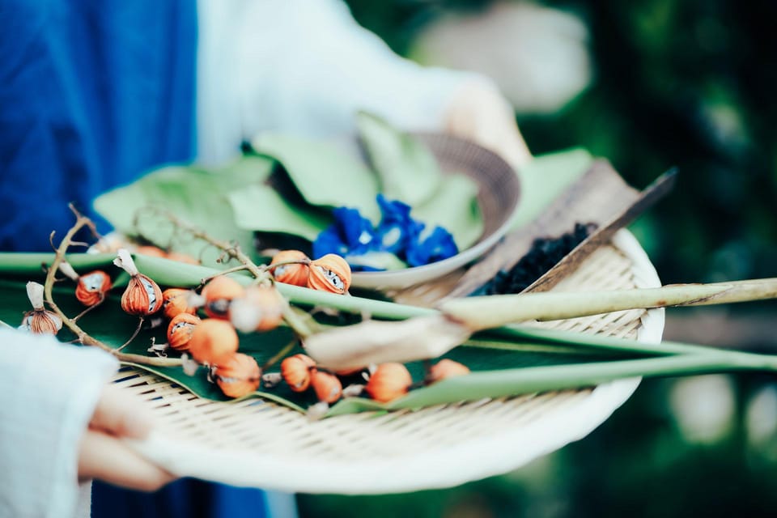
Question: how long is the cluster of orange berries at [234, 317]
Answer: 7.1 inches

Question: Planning a pinch grasp on the dried seed pod at [137, 288]: how wide is it?
Answer: 0.6 inches

Question: Check the length of the dried seed pod at [137, 288].
Answer: 1.2 inches

Question: how wide the orange dried husk at [213, 341] is?
Answer: 0.8 inches

Question: How far do you reckon the woven bamboo tray at [398, 433] is from the dried seed pod at [137, 288]?
Answer: 5.1 inches

